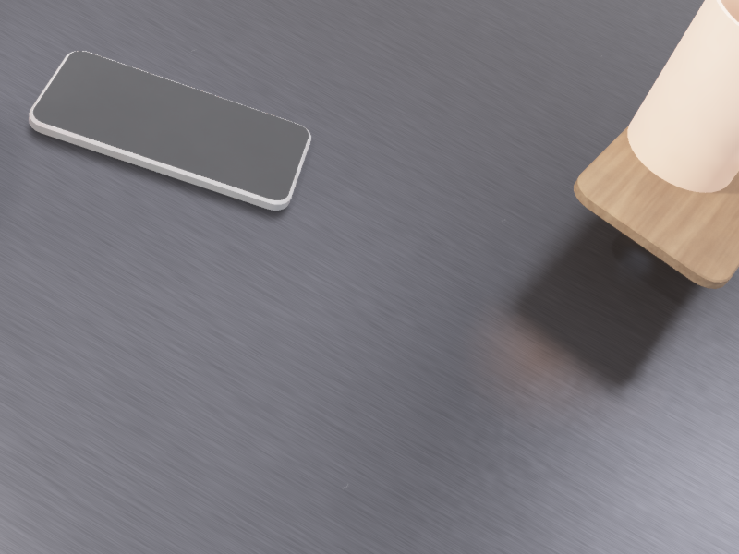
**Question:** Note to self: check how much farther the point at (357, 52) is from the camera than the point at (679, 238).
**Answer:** 13.7 cm

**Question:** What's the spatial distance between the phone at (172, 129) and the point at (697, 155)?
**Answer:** 31.8 cm

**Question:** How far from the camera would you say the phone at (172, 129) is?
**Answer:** 64.2 cm

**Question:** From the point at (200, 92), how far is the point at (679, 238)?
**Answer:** 30.8 cm

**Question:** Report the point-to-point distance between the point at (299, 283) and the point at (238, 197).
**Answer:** 6.9 cm

